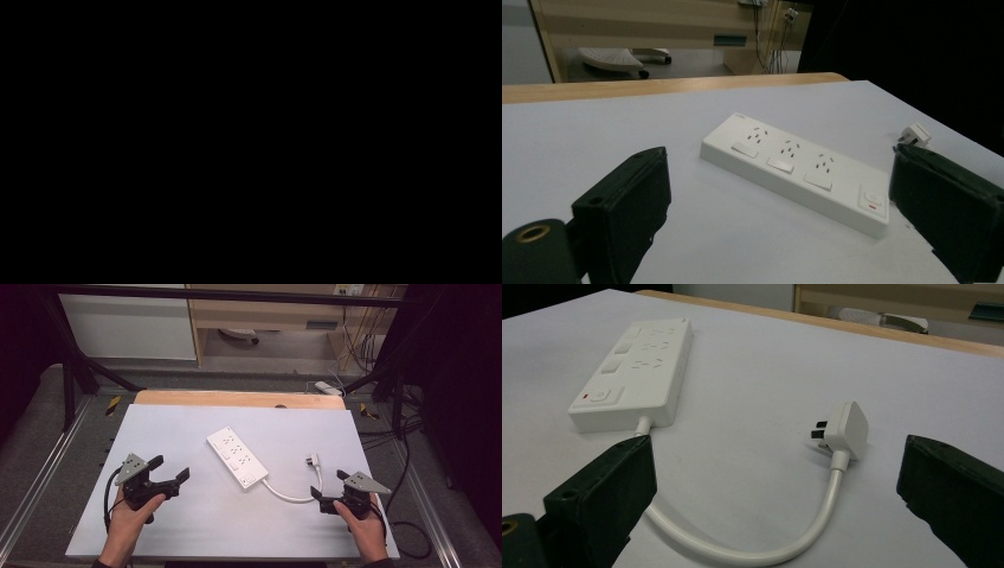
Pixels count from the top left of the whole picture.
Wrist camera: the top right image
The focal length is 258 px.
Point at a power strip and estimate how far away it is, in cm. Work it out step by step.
Pixel: (798, 165)
Opposite edges: (715, 129), (888, 209)
Span in the image = √((888 − 715)² + (209 − 129)²) = 191 px
Physical span ≈ 21.0 cm
Depth = focal length × physical span / span in the image = 258 × 21.0 / 191 = 28.4 cm
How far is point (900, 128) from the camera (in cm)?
47.6
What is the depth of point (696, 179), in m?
0.279
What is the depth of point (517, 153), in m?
0.260
